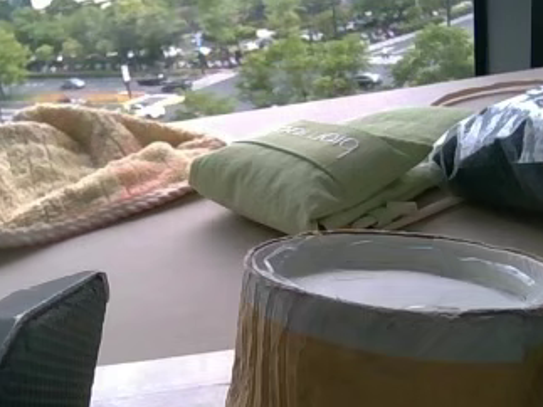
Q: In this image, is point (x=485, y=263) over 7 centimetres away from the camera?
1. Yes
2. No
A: 1.
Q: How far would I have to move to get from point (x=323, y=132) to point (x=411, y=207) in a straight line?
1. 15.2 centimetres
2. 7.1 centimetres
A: 2.
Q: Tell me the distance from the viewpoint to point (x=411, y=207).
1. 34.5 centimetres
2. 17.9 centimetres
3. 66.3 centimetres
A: 1.
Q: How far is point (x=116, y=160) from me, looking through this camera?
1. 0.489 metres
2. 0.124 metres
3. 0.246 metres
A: 1.
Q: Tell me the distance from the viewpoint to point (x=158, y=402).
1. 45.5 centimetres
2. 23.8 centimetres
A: 2.
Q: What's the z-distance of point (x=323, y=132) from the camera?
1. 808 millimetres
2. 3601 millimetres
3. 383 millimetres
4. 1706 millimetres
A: 3.
